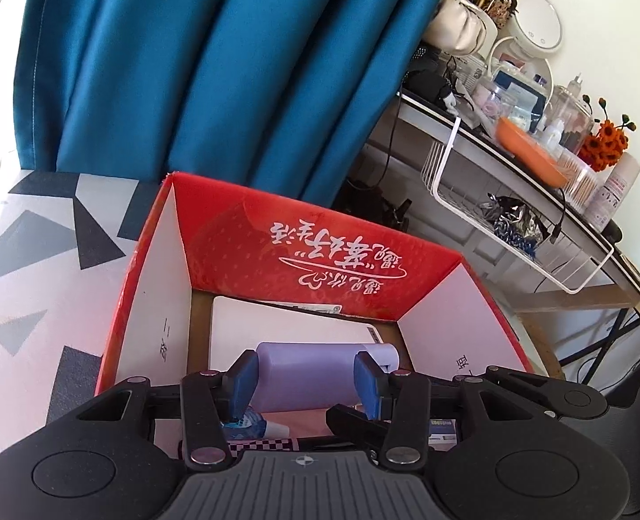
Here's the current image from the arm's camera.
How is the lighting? The scene is brightly lit, with a very bright area at the upper left.
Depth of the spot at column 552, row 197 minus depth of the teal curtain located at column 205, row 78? 8.6 centimetres.
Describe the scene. A black gripper with blue pads is positioned around a purple cylindrical object in an open red and white box. The box sits beside a surface with a grey and white geometric pattern, with a blue curtain behind it. To the right, a shelf or table holds bottles, a round mirror-like item and orange flowers, with a white wire basket hanging below.
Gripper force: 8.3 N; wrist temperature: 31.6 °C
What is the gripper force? 8.3 N
